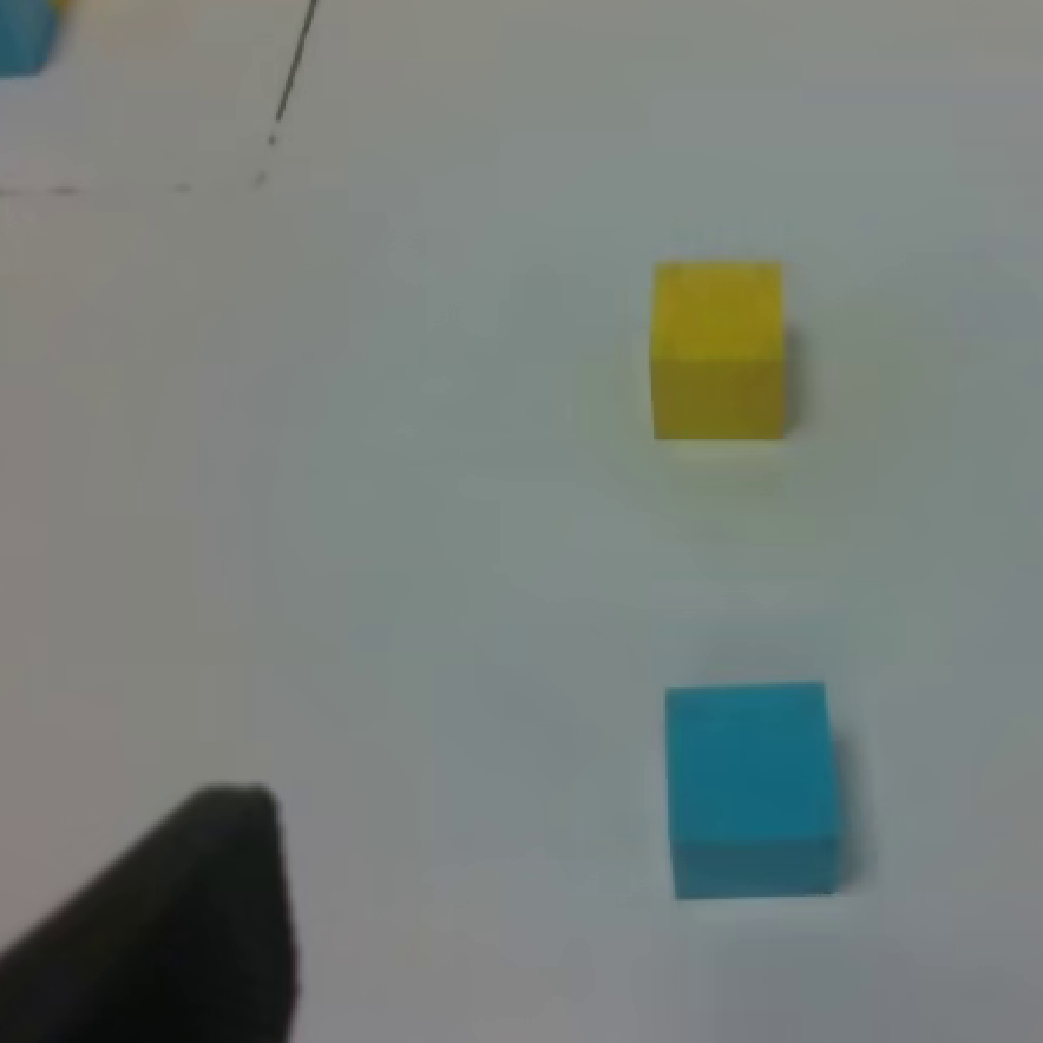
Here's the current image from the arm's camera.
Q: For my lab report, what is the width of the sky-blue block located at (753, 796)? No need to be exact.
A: Approximately 4 centimetres.
